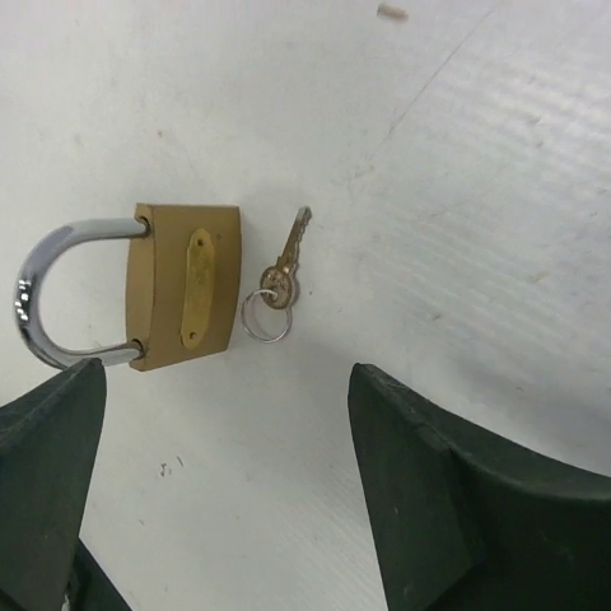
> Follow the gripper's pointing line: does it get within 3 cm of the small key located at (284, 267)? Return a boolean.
false
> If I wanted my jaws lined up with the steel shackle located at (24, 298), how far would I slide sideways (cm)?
left: 6.6 cm
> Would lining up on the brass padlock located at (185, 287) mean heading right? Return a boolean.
false
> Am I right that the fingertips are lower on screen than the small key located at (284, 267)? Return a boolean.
true
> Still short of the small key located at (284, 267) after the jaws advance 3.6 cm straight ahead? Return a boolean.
true
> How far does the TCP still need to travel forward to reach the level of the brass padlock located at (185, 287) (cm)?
6.8 cm
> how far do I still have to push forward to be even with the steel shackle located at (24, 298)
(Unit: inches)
1.4 in
